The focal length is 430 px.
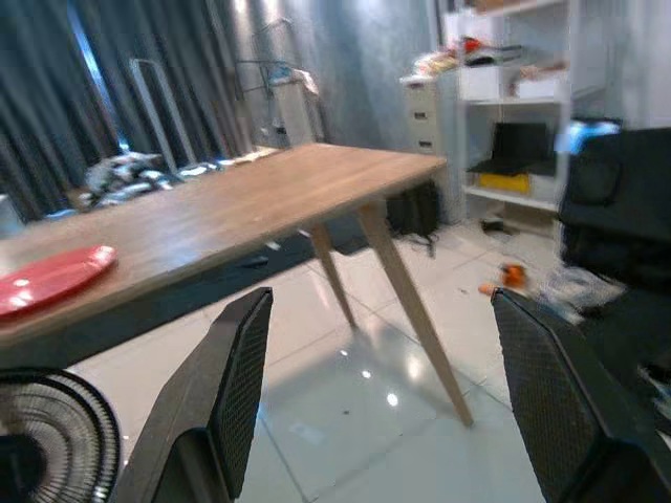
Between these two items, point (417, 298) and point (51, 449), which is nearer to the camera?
point (51, 449)

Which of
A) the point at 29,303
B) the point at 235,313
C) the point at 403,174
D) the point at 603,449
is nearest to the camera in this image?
the point at 603,449

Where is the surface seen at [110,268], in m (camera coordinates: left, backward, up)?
(0.326, -0.615, -0.034)

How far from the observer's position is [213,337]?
0.092 meters

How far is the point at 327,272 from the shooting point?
1.271 metres

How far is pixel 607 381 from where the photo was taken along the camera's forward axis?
7.2cm

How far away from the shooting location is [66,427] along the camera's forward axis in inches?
26.16

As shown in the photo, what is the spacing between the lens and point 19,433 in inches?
25.09

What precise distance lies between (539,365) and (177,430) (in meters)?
0.068

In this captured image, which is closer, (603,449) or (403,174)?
(603,449)

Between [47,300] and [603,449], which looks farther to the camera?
[47,300]

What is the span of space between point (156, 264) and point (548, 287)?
1201 mm

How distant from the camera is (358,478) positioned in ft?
3.017

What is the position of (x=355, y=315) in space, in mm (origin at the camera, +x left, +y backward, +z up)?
(-71, -1477, -244)

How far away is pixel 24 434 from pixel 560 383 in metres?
0.802

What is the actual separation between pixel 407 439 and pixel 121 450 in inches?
23.72

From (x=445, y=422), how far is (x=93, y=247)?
2.727ft

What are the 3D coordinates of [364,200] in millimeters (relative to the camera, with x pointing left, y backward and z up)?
(-49, -720, 76)

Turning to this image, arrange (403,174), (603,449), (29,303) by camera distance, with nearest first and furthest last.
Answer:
(603,449)
(29,303)
(403,174)

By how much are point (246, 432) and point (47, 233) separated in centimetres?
101.3

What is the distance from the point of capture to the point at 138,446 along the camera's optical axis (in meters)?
0.069

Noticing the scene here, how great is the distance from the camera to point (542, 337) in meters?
0.083

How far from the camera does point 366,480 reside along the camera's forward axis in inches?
35.84
